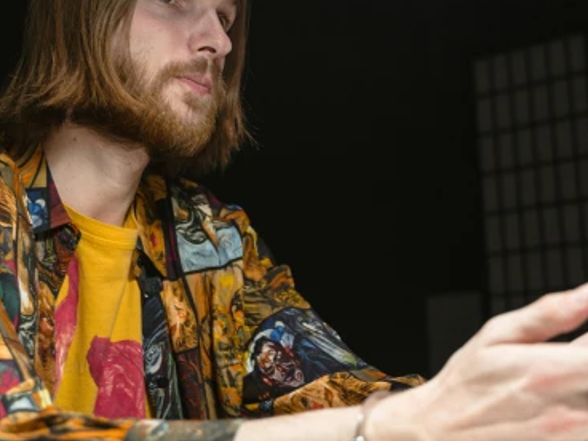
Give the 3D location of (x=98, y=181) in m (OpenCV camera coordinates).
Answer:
(-0.29, -0.06, 1.38)

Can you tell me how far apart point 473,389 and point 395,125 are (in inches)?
72.2

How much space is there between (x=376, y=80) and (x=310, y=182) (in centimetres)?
37

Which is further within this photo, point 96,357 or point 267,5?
point 267,5

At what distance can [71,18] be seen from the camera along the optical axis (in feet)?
4.83

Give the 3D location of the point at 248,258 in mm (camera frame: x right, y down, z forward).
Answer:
(-77, 63, 1563)

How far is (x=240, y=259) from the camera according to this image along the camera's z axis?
1.51 metres

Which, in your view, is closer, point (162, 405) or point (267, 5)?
point (162, 405)

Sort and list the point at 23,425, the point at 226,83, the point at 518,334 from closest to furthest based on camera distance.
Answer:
the point at 518,334 → the point at 23,425 → the point at 226,83

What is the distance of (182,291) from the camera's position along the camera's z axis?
4.69 feet

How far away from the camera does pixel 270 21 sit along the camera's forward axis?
7.11 feet

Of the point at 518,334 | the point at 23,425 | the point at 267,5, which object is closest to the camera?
the point at 518,334

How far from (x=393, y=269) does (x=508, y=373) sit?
1.73 metres

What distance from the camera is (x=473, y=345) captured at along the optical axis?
61 cm

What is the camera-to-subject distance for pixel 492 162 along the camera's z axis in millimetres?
2808

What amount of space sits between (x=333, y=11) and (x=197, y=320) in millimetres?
1133

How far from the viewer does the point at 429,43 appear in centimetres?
256

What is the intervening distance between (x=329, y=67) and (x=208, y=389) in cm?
109

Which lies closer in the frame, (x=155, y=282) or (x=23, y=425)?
(x=23, y=425)

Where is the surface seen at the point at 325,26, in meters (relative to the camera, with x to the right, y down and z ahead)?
(0.08, -0.50, 2.28)

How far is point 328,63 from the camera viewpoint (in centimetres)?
228

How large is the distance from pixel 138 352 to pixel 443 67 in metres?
1.57

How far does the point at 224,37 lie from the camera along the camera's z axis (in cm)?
147
